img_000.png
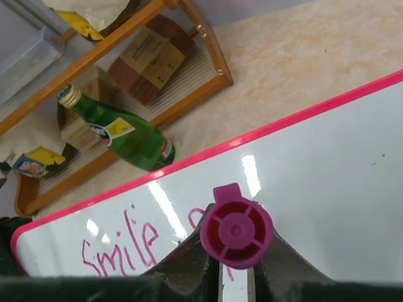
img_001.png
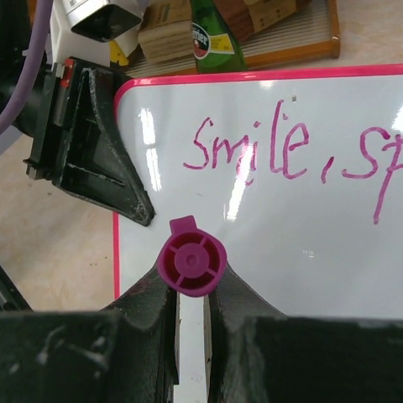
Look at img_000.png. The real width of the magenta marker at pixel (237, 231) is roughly 1.6 cm.
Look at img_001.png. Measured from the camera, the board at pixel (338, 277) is 20.8 cm away.
